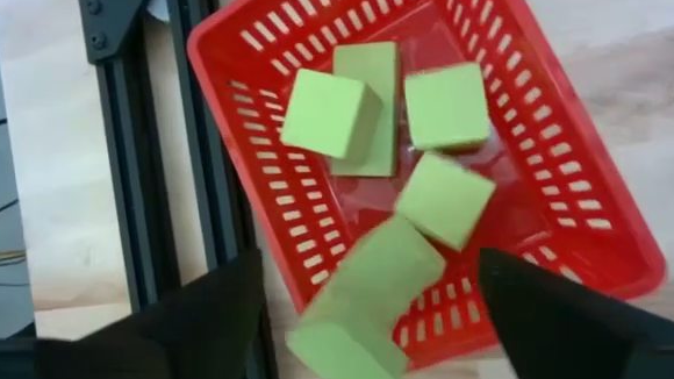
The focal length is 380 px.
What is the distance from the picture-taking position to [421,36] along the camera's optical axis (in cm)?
18.1

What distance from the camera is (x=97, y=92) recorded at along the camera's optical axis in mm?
237

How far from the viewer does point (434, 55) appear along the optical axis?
0.589 ft

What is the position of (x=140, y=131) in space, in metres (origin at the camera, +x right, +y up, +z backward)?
(-0.111, 0.032, -0.211)

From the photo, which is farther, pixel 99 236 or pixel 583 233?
pixel 99 236

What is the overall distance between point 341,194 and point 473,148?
67 mm

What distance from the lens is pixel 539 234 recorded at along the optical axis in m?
0.165

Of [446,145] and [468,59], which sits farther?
[468,59]

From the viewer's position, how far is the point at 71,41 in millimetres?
241

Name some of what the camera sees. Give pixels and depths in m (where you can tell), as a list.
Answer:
- light green block (365, 300)
- red bin (645, 264): 0.108 m

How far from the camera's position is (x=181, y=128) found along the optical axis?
220mm

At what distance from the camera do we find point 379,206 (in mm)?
186

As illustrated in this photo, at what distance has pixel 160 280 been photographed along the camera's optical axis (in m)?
0.204

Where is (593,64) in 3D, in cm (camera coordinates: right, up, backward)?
(10.9, 5.3, -16.1)

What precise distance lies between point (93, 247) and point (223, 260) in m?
0.107

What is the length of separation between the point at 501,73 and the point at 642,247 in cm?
7.7

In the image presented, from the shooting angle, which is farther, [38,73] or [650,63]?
[38,73]

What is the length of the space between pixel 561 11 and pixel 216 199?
18.3 cm
